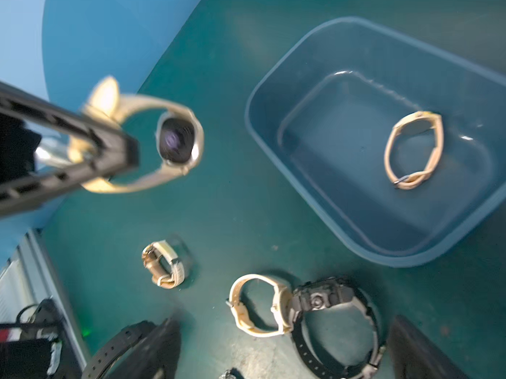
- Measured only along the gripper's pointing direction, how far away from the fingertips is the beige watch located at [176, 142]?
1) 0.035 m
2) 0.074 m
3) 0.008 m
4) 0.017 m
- 2)
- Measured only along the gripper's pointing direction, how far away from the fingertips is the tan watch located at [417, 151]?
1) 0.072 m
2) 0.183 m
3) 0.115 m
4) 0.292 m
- 2)
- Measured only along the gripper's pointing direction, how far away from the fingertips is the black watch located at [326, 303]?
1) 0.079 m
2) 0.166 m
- 1)
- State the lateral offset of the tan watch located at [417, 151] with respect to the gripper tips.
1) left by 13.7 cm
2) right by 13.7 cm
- 2)
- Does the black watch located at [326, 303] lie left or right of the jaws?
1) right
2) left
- 1)
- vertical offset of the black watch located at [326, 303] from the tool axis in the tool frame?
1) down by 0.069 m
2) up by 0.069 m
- 1)
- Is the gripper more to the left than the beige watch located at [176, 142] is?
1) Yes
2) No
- 2)
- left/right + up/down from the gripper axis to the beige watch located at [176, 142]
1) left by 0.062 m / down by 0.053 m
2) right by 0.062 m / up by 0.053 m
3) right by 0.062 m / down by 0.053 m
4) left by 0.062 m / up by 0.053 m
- 4)
